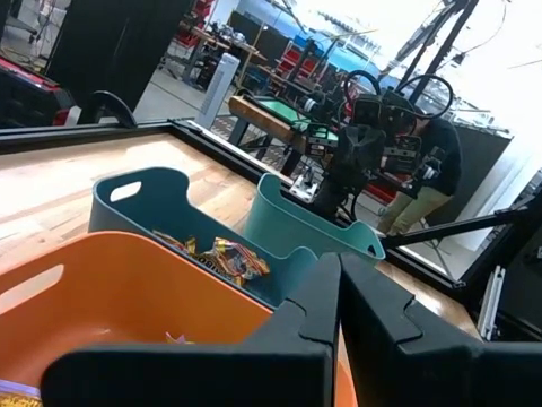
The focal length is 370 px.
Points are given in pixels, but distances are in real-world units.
* **distance the spot at pixel <302, 17> to the spot at pixel <251, 97>:** 3.55 m
* **the spot at pixel <134, 67> range from camera:** 2.98 m
* **Distance (the spot at pixel <18, 29>, the spot at pixel <134, 67>):** 1.66 m
* **the spot at pixel <153, 280> z distance from camera:** 0.27 m
* **depth of the spot at pixel <302, 17>:** 4.84 m
* **distance camera to the spot at pixel <251, 97>:** 1.91 m
* **the spot at pixel <299, 181> distance to camera:** 0.85 m
* **the spot at pixel <101, 58> distance to camera:** 2.76 m
